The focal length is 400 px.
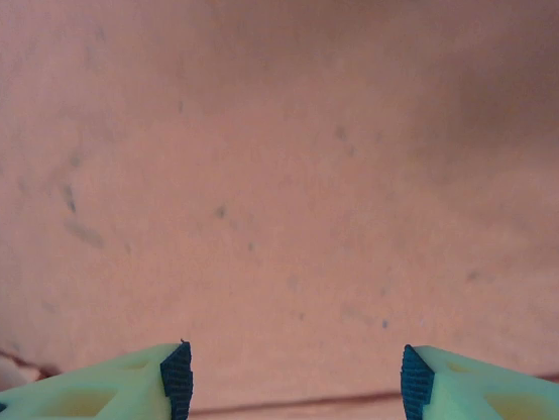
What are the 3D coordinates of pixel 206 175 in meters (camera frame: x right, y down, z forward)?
(-0.031, -0.015, 0.170)

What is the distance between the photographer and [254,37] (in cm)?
13.6

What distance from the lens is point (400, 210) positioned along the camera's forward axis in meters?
0.143

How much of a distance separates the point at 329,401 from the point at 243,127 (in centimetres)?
14.8

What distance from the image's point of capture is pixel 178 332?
0.231 m

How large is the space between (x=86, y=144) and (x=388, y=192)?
0.142 m

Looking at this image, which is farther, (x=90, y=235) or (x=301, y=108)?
(x=90, y=235)

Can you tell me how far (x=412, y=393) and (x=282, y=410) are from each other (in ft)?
0.519

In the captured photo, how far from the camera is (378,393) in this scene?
18.8 cm

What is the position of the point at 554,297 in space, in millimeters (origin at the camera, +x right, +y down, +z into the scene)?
(96, 30, 133)

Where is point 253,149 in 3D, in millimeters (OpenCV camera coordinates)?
(-10, -23, 156)

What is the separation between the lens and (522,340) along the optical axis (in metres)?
0.146

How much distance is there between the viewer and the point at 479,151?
0.403ft

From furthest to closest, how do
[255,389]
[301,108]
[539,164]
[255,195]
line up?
[255,389], [255,195], [301,108], [539,164]

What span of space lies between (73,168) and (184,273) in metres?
0.077

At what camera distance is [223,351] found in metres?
0.222

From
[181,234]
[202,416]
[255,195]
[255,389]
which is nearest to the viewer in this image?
[255,195]

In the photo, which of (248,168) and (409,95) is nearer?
(409,95)

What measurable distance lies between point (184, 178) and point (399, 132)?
94mm

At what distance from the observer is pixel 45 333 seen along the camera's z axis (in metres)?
0.300

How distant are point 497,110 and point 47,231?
0.239 meters

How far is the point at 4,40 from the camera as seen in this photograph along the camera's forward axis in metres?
0.182
